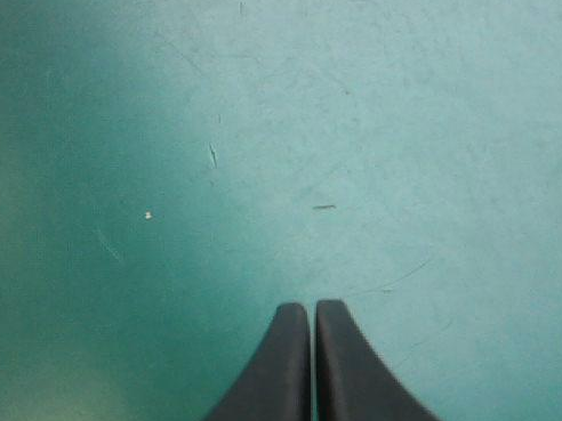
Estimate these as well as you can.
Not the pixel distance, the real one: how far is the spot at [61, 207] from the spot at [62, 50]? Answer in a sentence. The distance separating the spot at [61, 207] and the spot at [62, 50] is roughly 0.062 m.
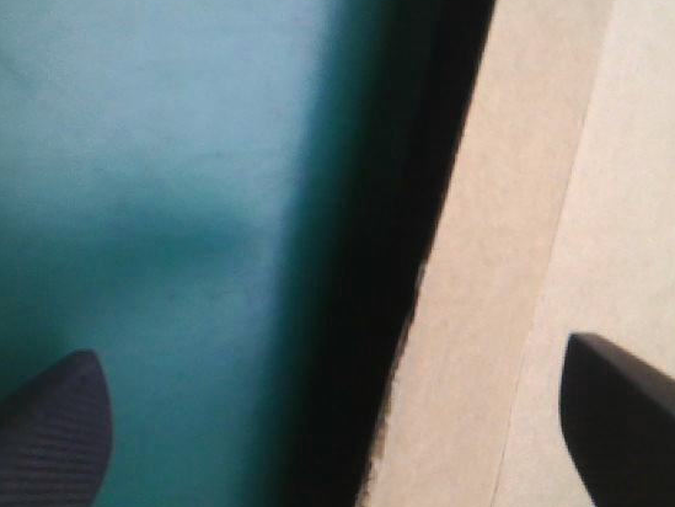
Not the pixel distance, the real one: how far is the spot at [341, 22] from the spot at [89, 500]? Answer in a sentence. The distance separating the spot at [341, 22] and the spot at [89, 500] is roughly 0.120 m.
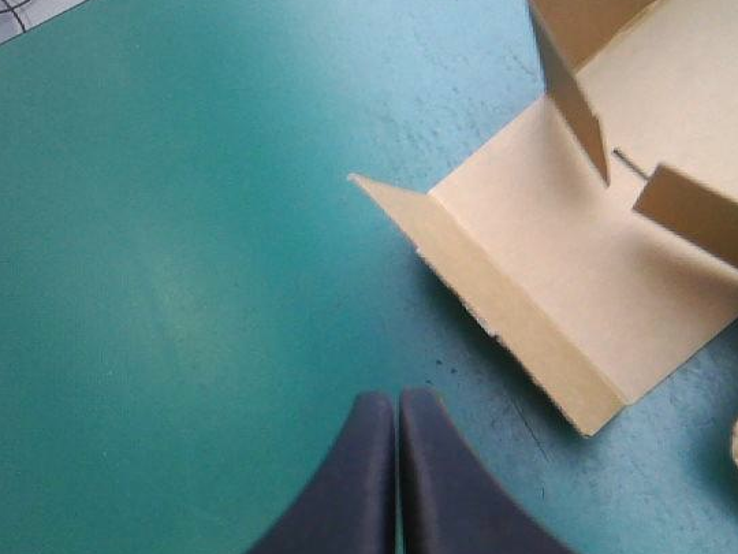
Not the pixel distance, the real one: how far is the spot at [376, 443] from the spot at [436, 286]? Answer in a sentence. The distance separating the spot at [376, 443] and the spot at [436, 286] is roughly 0.310 m.
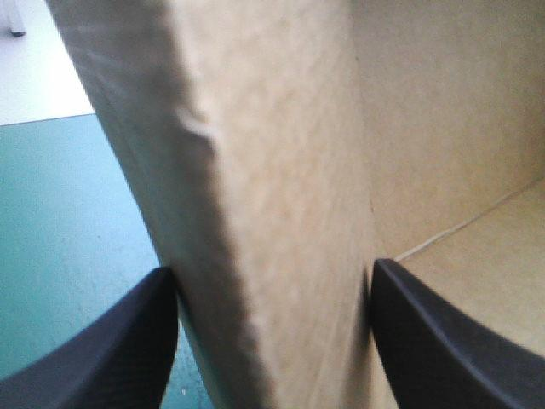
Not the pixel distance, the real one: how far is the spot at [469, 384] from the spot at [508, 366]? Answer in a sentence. The distance separating the spot at [469, 384] and the spot at [508, 366] is roughly 0.008 m.
